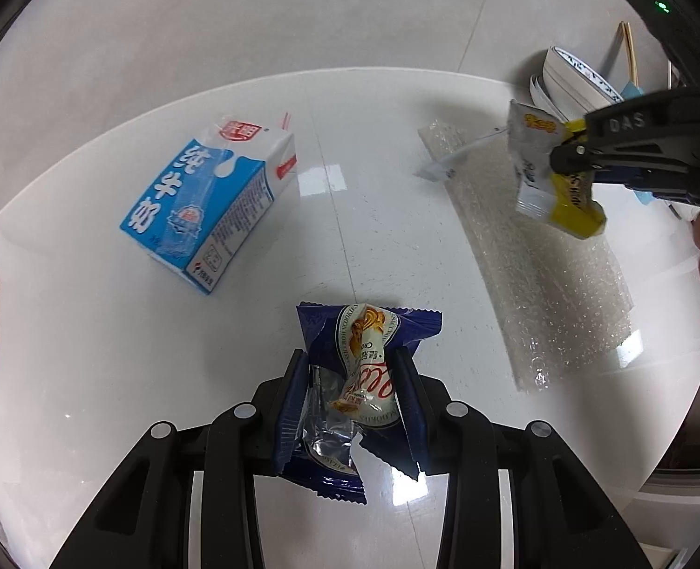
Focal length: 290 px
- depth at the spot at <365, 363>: 9.6 cm
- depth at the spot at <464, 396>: 15.4 cm
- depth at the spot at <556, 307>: 17.7 cm
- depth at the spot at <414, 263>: 17.9 cm
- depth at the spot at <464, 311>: 17.1 cm
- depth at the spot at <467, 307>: 17.2 cm
